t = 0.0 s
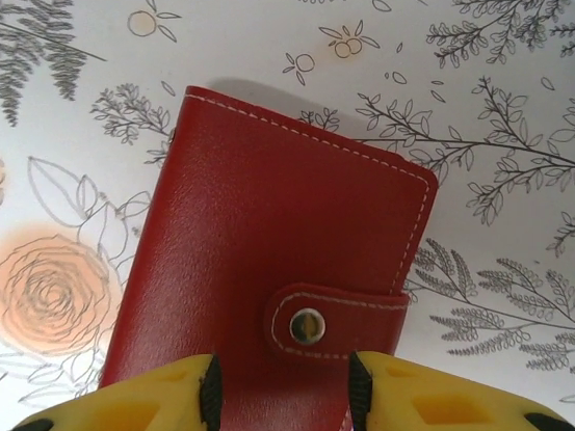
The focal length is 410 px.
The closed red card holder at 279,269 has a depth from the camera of 11.2 cm.
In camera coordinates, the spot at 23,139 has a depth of 12.5 cm.
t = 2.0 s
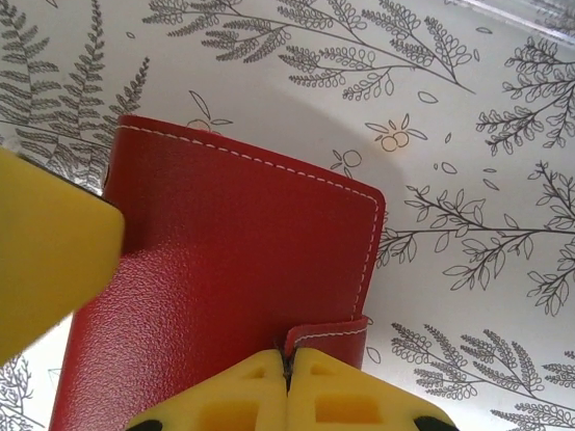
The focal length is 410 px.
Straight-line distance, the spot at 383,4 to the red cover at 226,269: 9.8 cm.
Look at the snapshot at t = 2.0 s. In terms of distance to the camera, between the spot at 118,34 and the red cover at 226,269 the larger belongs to the spot at 118,34.
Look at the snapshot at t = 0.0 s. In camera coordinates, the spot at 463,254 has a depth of 13.6 cm.
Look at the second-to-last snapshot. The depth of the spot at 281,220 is 11.1 cm.
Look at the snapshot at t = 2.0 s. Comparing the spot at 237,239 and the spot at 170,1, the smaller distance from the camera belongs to the spot at 237,239.
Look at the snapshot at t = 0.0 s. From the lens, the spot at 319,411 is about 11.8 cm away.
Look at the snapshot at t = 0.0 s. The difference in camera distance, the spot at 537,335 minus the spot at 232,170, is 3.0 cm.
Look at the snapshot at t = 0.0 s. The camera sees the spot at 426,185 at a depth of 11.7 cm.
